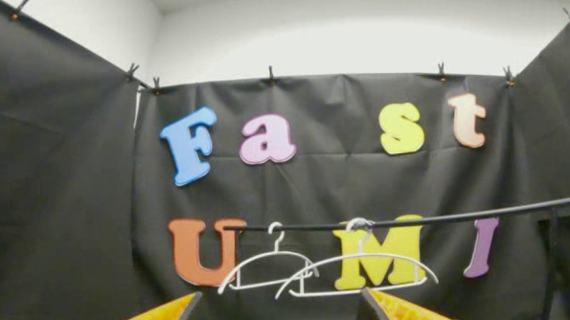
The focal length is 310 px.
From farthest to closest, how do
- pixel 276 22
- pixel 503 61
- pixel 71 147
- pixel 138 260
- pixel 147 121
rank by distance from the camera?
pixel 276 22 → pixel 503 61 → pixel 147 121 → pixel 138 260 → pixel 71 147

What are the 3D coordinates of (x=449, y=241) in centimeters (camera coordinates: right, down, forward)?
(59.8, 33.5, 96.4)

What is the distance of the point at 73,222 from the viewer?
81.9 centimetres

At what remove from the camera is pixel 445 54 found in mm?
1711

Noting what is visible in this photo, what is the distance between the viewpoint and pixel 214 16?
7.217 ft

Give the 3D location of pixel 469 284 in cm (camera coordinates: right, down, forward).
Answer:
(67.9, 51.4, 89.2)

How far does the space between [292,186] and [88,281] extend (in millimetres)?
829

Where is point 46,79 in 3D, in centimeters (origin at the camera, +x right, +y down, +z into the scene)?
(-80.6, -31.4, 77.3)

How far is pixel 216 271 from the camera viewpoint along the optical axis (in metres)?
0.997

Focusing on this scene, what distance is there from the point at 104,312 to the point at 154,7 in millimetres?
2764

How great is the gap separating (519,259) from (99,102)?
1.763 meters

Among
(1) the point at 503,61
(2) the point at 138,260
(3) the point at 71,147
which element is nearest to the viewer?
(3) the point at 71,147

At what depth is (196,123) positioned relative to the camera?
1.201m

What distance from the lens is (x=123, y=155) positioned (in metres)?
1.130

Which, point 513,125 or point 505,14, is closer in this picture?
point 513,125

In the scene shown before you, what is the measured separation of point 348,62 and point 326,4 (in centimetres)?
70.2

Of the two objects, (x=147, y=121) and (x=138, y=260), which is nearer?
(x=138, y=260)

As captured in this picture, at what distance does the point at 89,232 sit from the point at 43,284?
0.944ft

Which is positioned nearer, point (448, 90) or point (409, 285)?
point (409, 285)

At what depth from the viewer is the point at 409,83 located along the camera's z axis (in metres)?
1.195

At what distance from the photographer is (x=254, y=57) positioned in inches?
77.09

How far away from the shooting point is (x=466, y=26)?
70.14 inches

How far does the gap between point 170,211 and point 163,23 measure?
2081 millimetres
